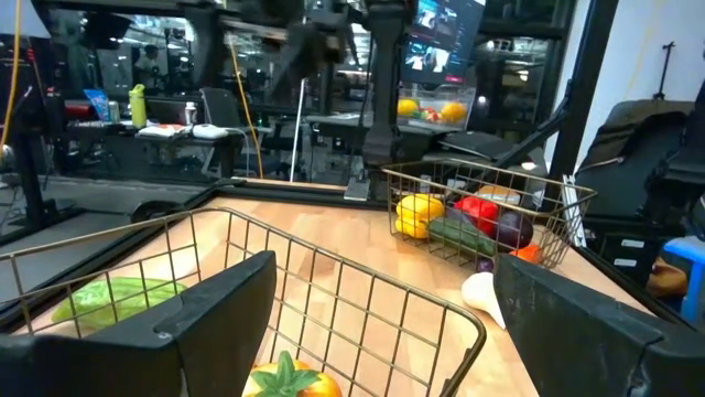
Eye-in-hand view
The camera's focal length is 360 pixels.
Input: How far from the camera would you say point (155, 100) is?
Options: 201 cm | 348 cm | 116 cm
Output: 201 cm
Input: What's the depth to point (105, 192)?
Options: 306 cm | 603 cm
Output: 306 cm
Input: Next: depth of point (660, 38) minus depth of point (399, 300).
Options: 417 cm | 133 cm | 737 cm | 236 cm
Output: 236 cm
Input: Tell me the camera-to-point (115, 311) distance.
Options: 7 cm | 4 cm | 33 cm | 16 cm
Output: 33 cm
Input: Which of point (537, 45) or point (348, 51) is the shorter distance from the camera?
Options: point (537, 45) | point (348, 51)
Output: point (348, 51)
